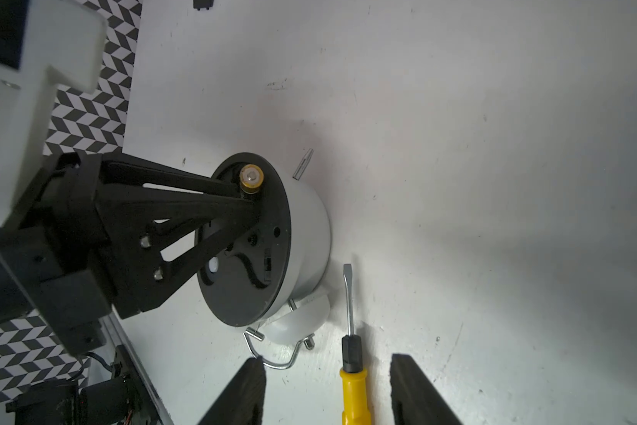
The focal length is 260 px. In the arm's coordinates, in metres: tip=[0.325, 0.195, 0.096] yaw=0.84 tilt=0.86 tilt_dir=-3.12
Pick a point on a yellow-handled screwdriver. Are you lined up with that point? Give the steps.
Yellow-handled screwdriver: at (354, 400)
Going straight down, the gripper lands at: (386, 315)
Offset right in the image: about -0.018 m
Offset up in the image: about -0.049 m
Image right, in the arm's axes = (cos(yaw), sin(yaw)) = (cos(0.84), sin(0.84)) = (0.667, 0.745)
Image up, in the arm's axes = (-sin(yaw), cos(yaw)) = (-0.745, 0.667)
Move = offset right * image right + offset up * image up = -0.018 * (0.667, 0.745) + (-0.049) * (-0.745, 0.667) = (0.024, -0.046) m
Target = tip + move = (0.325, 0.195) + (0.024, -0.046) = (0.349, 0.149) m
Distance to move = sqrt(0.024^2 + (-0.046)^2) = 0.052 m
Lined up (within 0.02 m)? 0.052 >= 0.02, so no
